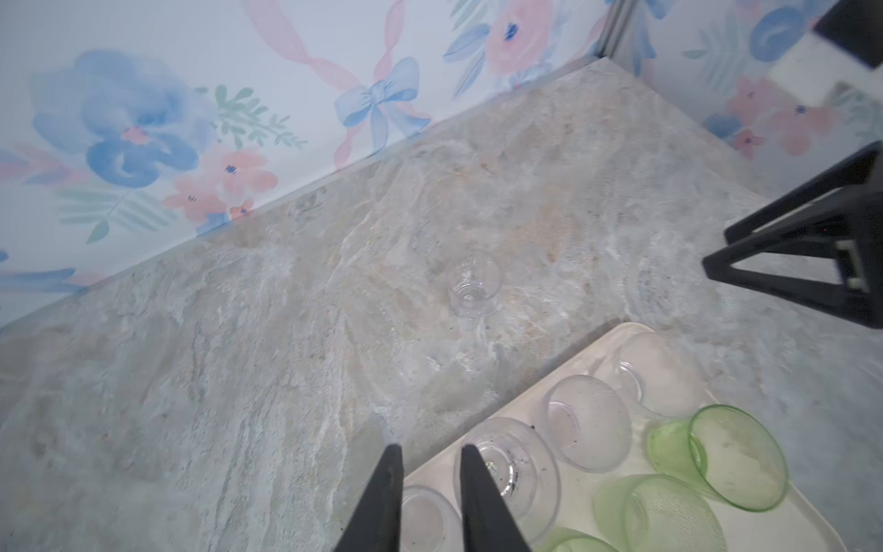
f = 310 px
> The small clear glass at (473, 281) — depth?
16.6 inches.
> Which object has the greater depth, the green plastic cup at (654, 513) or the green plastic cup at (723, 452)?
The green plastic cup at (723, 452).
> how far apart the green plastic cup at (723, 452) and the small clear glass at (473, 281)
12.1 inches.
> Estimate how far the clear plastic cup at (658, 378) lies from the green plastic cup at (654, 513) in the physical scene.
6.3 inches.
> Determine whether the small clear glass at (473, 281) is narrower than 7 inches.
Yes.
